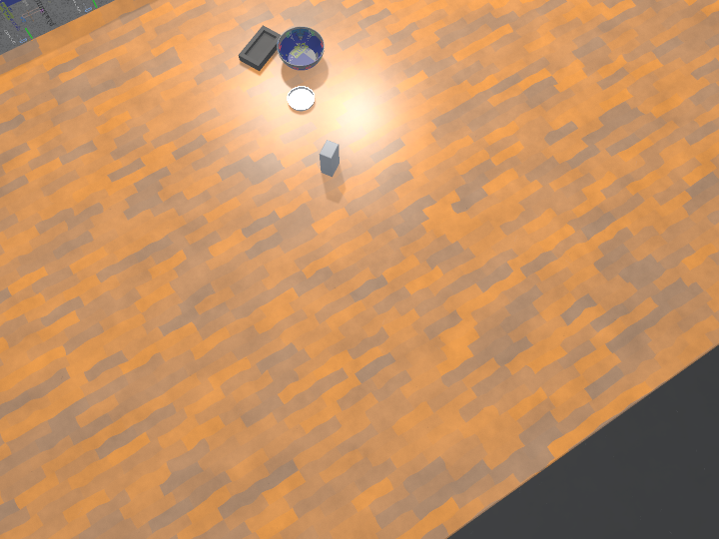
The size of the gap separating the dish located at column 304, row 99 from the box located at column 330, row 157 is 10.5 centimeters.
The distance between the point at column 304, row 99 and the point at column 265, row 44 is 13.8 centimeters.
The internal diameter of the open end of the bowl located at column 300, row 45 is 8.4 centimeters.
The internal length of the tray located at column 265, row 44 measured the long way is 6.4 centimeters.
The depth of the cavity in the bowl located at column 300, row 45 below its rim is 3.5 centimeters.
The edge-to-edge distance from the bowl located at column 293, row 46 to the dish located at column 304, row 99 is 2.8 centimeters.
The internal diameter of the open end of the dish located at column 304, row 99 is 4.8 centimeters.
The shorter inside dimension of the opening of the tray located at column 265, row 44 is 2.9 centimeters.
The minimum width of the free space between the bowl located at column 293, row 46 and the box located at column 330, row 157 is 17.2 centimeters.
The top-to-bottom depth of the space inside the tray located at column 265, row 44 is 0.8 centimeters.
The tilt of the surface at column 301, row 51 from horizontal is 2 degrees.
